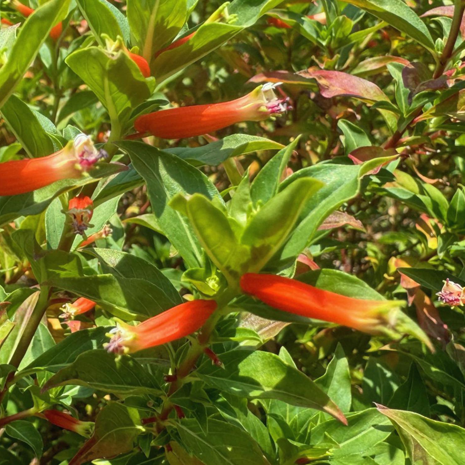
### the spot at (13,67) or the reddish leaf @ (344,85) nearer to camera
the spot at (13,67)

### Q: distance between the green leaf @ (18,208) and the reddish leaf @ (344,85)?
12 cm

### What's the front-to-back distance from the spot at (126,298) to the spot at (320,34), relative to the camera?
12 cm

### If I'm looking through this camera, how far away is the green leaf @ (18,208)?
16 cm

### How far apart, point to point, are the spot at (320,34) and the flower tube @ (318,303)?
15 cm

